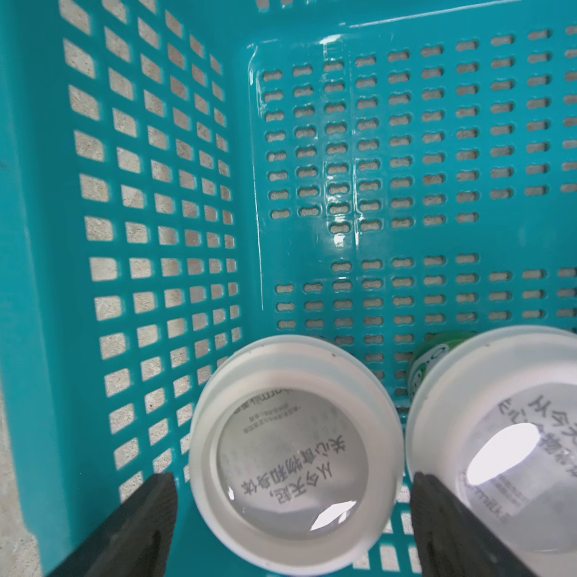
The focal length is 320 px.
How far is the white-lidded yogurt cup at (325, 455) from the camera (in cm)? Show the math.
Physical size ≈ 6.7 cm
Edges: (189, 455), (403, 455)
Apparent size = 403 - 189 = 214 px
Distance from the camera = focal length · physical size / apparent size = 320 · 6.7 / 214 = 10.0 cm
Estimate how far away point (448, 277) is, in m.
0.158
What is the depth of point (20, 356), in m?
0.079
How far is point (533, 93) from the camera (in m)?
0.145
